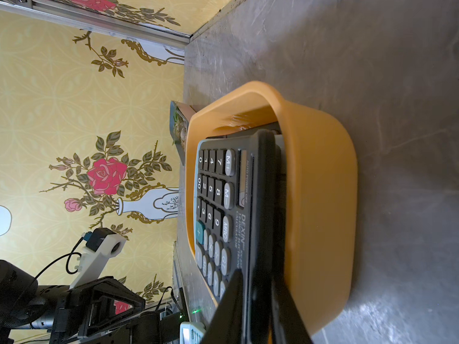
What's the spacing between the jaw tips and the black calculator?
Answer:
2.6 centimeters.
